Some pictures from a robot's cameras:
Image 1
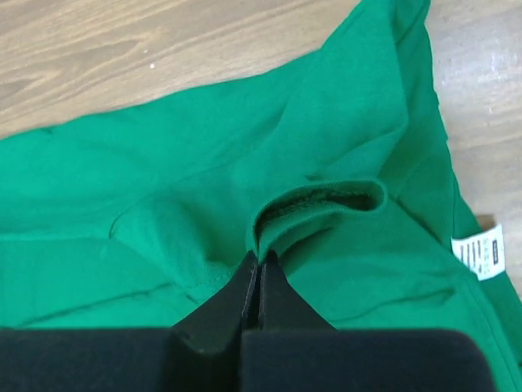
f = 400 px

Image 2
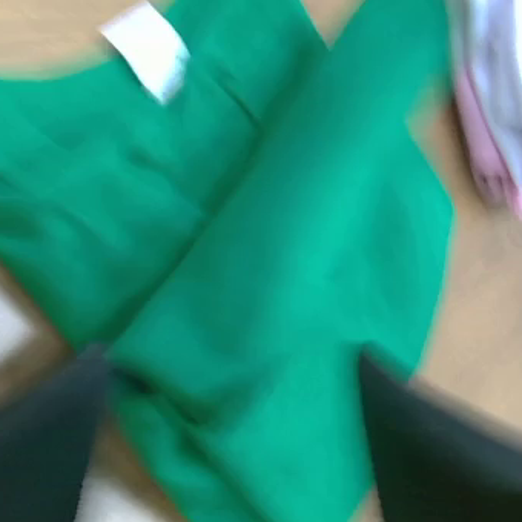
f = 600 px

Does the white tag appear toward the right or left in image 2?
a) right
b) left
b) left
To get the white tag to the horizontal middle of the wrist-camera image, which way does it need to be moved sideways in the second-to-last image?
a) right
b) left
b) left
